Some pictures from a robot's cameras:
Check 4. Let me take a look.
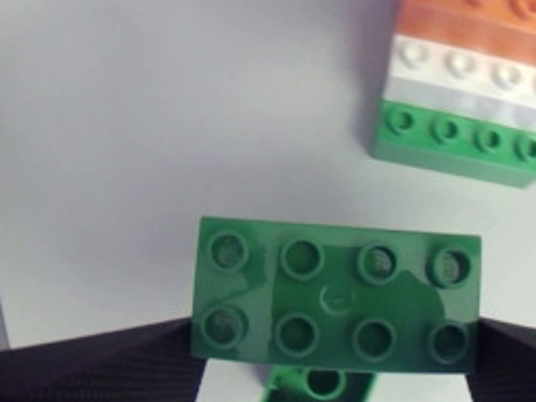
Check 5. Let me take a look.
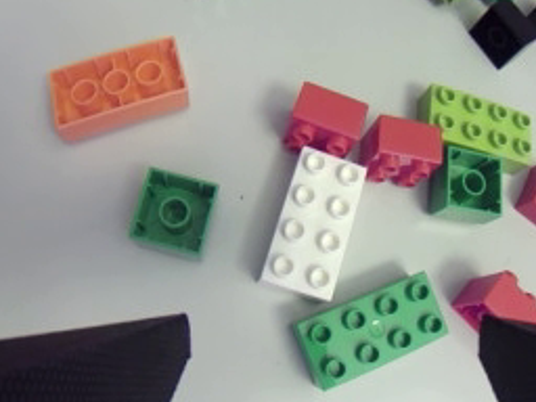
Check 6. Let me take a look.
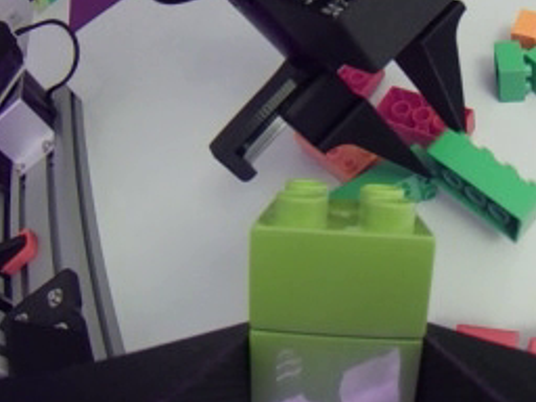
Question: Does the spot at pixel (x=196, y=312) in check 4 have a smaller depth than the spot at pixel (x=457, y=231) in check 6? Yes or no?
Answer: Yes.

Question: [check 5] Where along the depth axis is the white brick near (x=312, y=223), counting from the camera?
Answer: ~204 mm.

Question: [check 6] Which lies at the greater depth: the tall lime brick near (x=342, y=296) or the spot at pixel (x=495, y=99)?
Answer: The spot at pixel (x=495, y=99).

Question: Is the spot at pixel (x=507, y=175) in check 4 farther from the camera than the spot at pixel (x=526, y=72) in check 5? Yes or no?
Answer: No.

